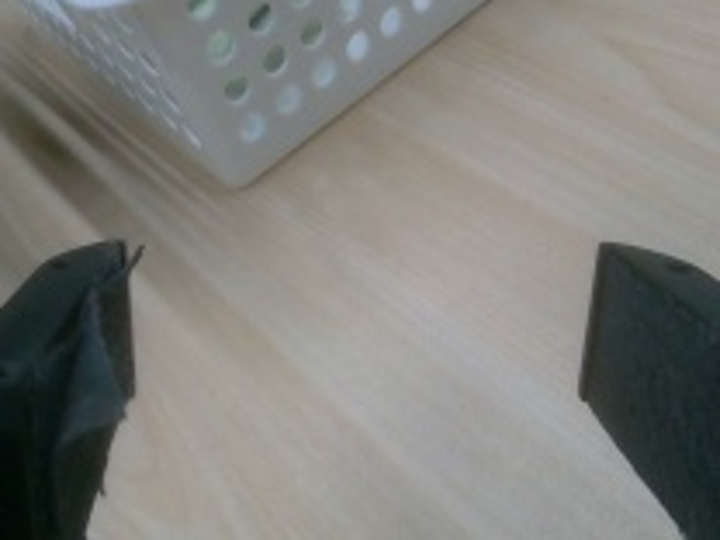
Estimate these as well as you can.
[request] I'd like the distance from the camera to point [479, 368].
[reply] 19.1 centimeters.
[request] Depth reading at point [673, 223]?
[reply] 20.4 centimeters.
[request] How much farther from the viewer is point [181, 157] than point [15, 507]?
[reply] 19.9 centimeters.
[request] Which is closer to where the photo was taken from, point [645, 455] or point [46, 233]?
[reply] Point [645, 455].
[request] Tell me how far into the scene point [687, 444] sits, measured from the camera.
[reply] 8.4 centimeters.
